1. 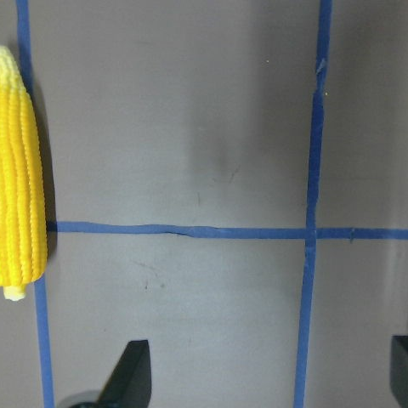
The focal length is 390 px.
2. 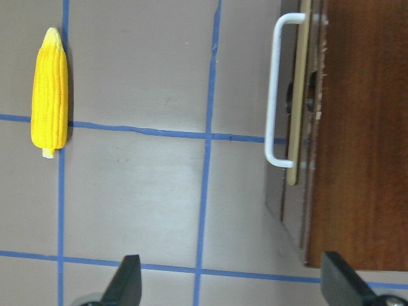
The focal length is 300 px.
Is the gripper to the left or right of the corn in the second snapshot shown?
right

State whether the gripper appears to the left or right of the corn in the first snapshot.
right

